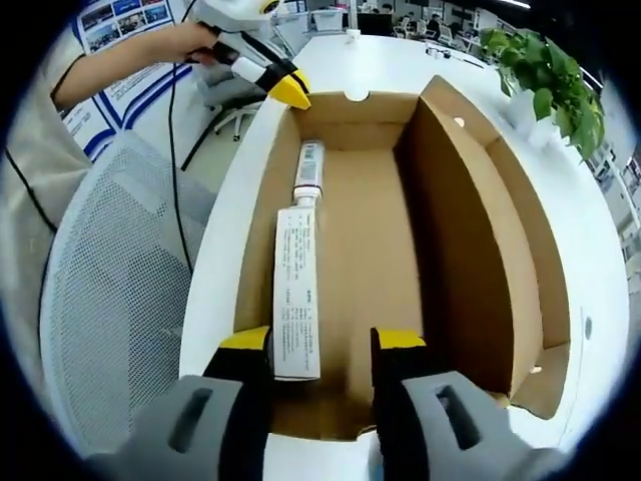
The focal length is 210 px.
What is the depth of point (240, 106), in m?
1.713
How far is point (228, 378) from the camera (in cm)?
6.2
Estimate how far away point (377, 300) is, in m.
0.175
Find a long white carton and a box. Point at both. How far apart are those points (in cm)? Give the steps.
Long white carton: pixel (296, 353), depth: about 10.5 cm
Box: pixel (437, 246), depth: about 17.6 cm
Difference across the image: about 13.4 cm
Depth difference = 17.6 - 10.5 = 7.1 cm
Straight-line distance = sqrt(difference across the image^2 + depth difference^2) = sqrt(13.4^2 + 7.1^2) = 15.2 cm
